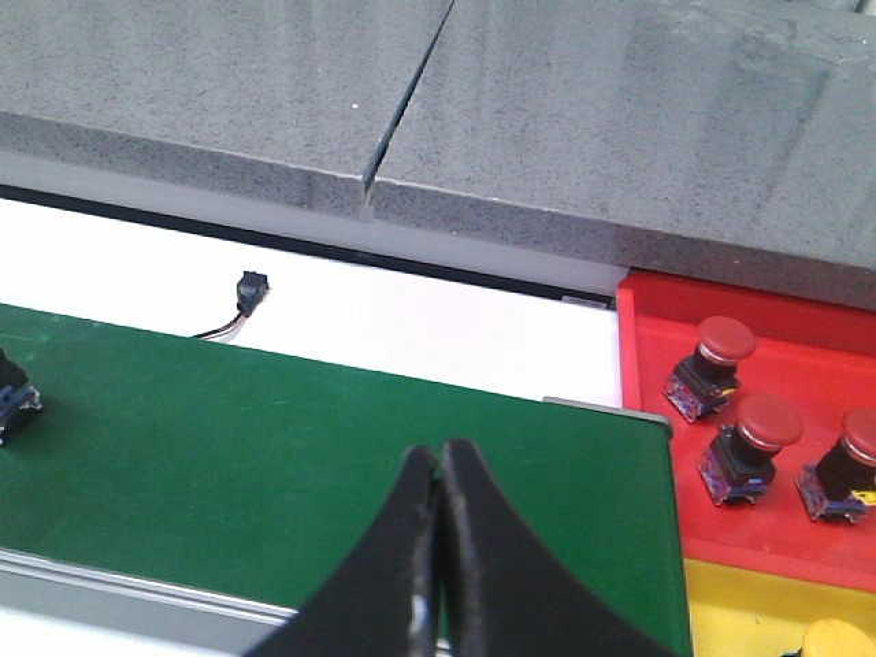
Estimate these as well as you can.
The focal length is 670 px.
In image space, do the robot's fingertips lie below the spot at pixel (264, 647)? no
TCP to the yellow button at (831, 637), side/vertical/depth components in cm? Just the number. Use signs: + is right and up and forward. (18.1, -18.1, 14.6)
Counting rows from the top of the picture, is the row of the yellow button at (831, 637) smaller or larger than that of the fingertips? larger
